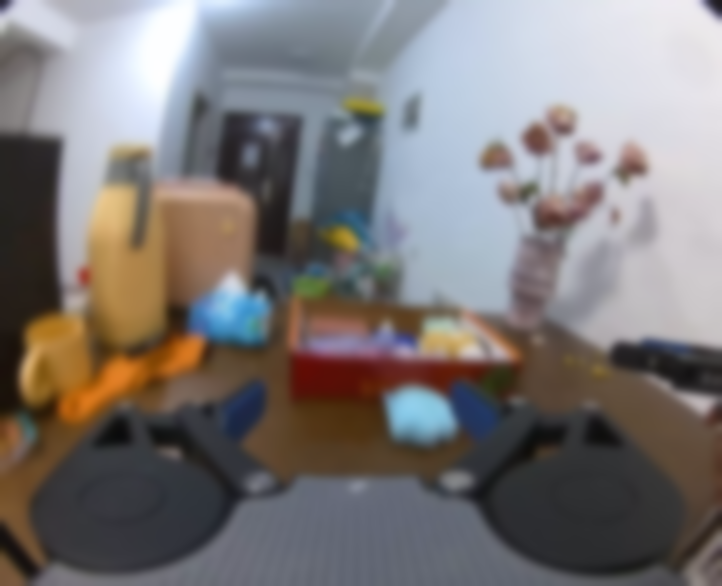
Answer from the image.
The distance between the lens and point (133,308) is 43.1 centimeters.
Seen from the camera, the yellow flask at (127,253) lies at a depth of 40.0 centimeters.
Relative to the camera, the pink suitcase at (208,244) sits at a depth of 57.1 centimeters.
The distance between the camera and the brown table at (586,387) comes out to 51.8 centimeters.
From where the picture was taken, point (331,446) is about 33.5 centimeters away.
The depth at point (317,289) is 294.7 centimeters.
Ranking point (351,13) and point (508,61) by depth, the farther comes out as point (351,13).
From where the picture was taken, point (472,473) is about 6.0 centimeters away.
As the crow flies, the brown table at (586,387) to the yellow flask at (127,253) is 80.9 centimeters.
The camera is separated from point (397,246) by 245.2 centimeters.
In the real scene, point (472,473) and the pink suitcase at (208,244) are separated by 60.9 centimeters, point to point.
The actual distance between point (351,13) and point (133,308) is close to 305.9 centimeters.
